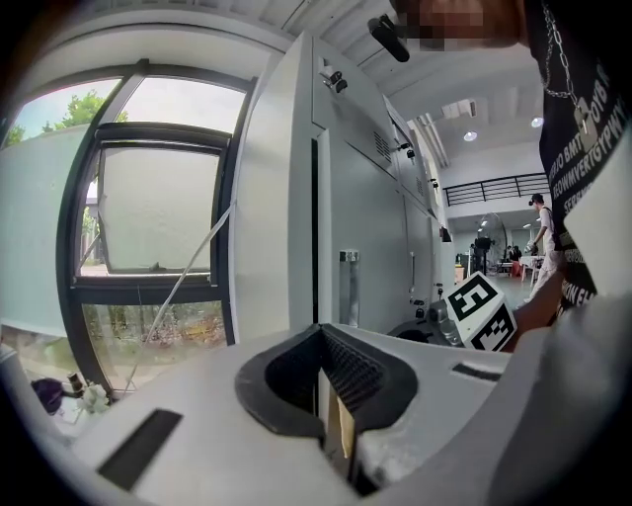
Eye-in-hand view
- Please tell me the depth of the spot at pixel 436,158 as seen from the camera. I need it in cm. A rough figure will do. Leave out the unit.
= 458
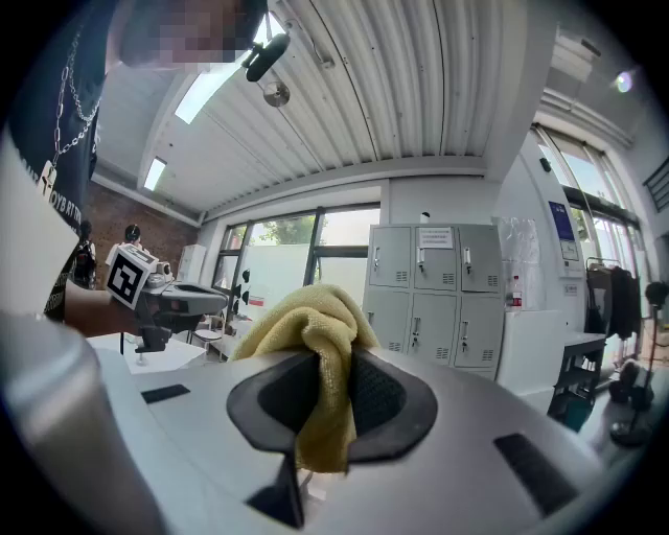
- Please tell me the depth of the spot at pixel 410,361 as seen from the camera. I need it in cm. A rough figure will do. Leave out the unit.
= 7
